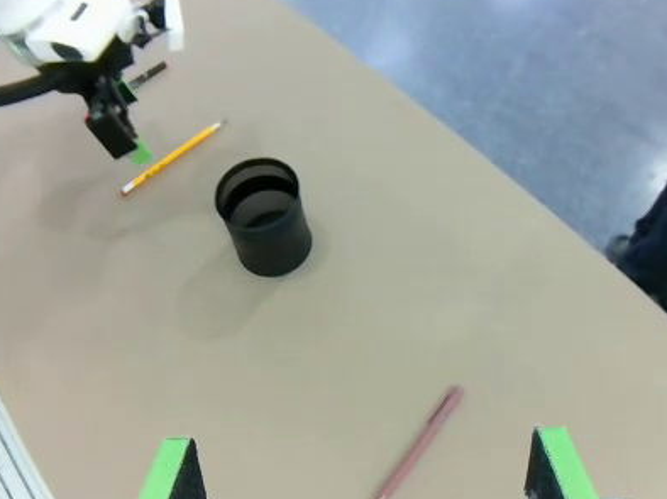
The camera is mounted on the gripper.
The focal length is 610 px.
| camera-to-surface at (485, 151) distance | 186.9 centimeters |
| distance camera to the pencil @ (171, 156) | 72.9 centimeters |
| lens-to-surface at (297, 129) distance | 73.6 centimeters |
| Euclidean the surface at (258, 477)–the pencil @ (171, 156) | 39.7 centimeters |
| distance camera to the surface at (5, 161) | 76.5 centimeters |
